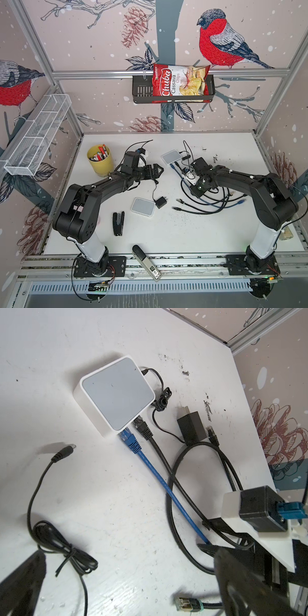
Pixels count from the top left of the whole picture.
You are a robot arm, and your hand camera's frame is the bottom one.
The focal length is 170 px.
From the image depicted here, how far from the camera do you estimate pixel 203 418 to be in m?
0.391

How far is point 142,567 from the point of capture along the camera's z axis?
0.206m

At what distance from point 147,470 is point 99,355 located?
0.529 ft

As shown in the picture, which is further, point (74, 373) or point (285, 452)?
point (285, 452)

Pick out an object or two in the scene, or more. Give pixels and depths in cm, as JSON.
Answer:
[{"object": "loose barrel plug", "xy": [65, 452], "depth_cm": 15.8}, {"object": "black plug", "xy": [144, 429], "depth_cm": 24.6}, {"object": "white switch", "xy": [116, 393], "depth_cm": 20.8}]

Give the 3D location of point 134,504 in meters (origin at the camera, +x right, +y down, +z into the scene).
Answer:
(-0.025, 0.049, 0.217)

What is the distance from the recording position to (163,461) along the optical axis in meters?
0.263

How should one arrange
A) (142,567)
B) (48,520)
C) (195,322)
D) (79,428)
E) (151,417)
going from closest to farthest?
(48,520)
(79,428)
(142,567)
(151,417)
(195,322)

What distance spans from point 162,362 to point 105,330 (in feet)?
0.398

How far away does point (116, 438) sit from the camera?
8.59 inches

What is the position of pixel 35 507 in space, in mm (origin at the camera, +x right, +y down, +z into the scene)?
(-105, 38, 141)

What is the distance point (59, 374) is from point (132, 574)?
22.6 cm

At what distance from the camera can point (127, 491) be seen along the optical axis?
21.3cm

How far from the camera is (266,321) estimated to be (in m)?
0.599

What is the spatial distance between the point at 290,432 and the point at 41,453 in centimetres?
71.6

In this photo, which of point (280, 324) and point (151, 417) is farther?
point (280, 324)

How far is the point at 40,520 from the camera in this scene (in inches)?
5.57

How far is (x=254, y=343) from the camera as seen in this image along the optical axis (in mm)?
645
